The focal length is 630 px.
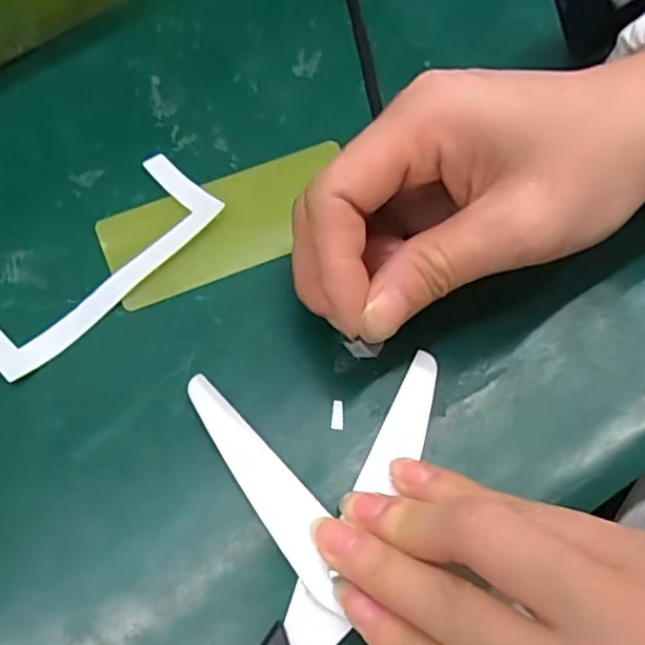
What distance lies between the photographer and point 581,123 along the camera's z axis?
6.94 inches

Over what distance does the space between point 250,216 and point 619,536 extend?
0.154m

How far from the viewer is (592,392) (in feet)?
0.691

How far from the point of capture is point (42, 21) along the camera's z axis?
262 millimetres

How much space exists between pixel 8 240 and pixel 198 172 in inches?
2.95

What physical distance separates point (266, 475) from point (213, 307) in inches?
2.50

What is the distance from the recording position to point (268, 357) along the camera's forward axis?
0.211 meters

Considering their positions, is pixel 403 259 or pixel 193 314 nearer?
pixel 403 259

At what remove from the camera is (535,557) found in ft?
0.457

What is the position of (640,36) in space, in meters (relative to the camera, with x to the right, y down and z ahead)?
(0.100, -0.091, 0.226)

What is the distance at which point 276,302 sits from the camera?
22.1 cm

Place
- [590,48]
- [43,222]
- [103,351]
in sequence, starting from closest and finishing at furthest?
[103,351], [43,222], [590,48]

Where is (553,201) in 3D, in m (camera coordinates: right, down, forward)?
(0.059, -0.030, 0.174)

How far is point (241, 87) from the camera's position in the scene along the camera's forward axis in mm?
263

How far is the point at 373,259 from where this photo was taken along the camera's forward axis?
0.201 meters

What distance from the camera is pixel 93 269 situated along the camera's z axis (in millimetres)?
221

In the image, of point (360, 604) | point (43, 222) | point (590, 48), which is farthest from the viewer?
point (590, 48)

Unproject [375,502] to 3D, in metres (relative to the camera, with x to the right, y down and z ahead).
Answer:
(0.014, 0.053, 0.179)

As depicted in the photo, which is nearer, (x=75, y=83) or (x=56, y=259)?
(x=56, y=259)

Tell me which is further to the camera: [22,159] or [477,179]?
[22,159]

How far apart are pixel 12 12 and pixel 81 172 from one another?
7.3cm

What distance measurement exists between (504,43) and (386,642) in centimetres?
23.8

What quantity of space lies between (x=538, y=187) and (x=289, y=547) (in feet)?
0.390
